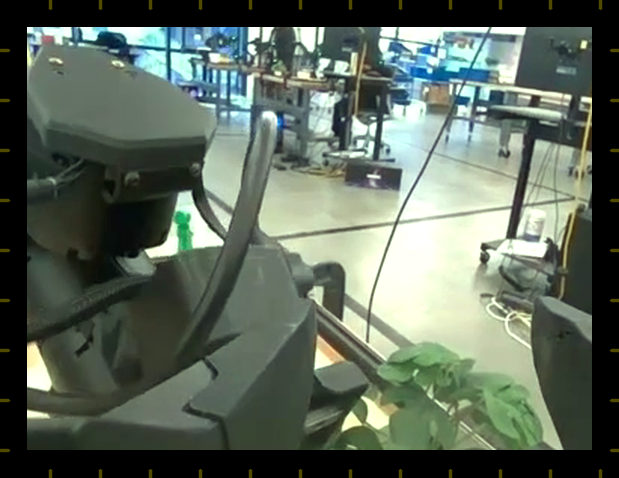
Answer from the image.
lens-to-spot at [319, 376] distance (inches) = 9.1
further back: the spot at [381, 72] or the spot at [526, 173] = spot at [381, 72]
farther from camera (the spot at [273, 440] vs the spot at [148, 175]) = spot at [148, 175]
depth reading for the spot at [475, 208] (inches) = 155.7
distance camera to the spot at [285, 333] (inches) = 3.3
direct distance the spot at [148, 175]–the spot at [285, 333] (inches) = 4.8
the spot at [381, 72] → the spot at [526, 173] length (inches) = 78.5
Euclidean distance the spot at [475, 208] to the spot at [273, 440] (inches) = 162.6
